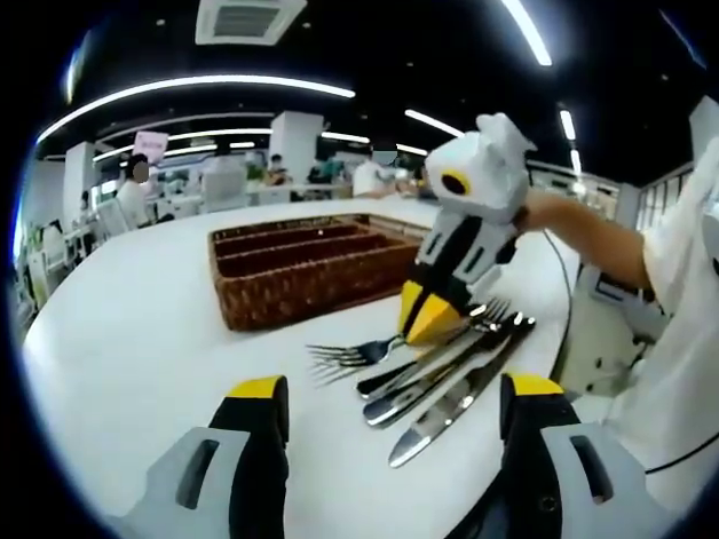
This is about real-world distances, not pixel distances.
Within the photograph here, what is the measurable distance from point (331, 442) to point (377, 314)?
15.0 centimetres

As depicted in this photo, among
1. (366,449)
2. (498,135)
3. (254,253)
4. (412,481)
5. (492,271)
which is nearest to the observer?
(412,481)

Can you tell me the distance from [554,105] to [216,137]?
6216 millimetres

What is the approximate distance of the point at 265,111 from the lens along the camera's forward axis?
369.9 centimetres

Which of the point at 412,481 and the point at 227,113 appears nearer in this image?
the point at 412,481

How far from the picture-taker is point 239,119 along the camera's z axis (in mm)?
3782

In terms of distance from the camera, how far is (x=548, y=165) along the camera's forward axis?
3432mm

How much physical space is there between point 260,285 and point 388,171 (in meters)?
1.635

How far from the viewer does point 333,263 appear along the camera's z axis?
243 millimetres

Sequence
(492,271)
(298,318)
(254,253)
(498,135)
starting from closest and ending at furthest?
1. (498,135)
2. (492,271)
3. (298,318)
4. (254,253)

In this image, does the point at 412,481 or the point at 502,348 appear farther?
the point at 502,348

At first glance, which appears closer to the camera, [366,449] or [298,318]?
[366,449]

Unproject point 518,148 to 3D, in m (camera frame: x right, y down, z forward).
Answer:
(0.120, -0.096, 0.141)

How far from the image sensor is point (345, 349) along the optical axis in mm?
194

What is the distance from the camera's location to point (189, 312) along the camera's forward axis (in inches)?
8.76

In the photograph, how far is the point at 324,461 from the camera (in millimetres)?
100

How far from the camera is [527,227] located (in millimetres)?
180

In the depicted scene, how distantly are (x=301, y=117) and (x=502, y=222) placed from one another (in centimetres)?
478.7

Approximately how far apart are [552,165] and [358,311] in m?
5.386

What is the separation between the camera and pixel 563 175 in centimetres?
330.5

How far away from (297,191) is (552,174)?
4.746 metres

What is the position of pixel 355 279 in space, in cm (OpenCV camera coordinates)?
(-0.4, 1.1, 26.5)

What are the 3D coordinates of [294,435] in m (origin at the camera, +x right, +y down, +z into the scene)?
(-0.040, 0.096, 0.114)
